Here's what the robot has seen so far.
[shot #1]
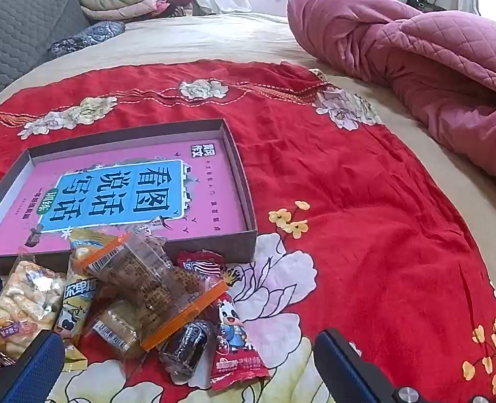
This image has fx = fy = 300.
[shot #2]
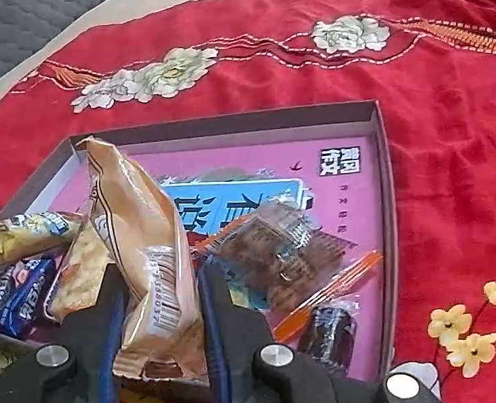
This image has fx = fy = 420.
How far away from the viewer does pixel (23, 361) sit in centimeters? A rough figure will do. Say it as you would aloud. seven centimetres
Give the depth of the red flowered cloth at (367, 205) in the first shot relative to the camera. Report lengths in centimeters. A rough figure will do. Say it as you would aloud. thirty-four centimetres
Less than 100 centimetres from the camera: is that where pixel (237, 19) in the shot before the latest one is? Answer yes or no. no
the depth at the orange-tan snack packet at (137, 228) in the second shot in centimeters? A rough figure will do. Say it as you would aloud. ten centimetres
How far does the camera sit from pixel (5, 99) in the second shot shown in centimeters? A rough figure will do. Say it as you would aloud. fifty-eight centimetres
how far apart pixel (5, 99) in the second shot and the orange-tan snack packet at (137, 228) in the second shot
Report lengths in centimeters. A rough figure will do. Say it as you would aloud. sixty-three centimetres
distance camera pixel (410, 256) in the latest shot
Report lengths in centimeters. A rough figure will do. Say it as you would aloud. twenty-three centimetres
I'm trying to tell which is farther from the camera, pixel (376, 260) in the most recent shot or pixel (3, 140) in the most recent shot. pixel (3, 140) in the most recent shot
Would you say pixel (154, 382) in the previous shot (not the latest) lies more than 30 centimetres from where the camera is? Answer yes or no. no
